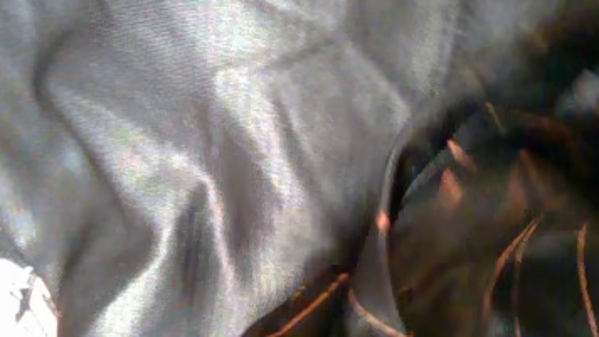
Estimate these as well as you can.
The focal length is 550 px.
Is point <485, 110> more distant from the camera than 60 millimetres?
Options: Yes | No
Yes
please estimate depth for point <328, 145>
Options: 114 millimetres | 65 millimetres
114 millimetres
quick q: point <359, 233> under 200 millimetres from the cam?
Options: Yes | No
Yes
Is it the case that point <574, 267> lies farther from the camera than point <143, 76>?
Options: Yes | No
No
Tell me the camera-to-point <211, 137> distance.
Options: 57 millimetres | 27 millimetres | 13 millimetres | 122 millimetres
122 millimetres
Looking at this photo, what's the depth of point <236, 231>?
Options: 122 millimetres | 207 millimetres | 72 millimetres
122 millimetres
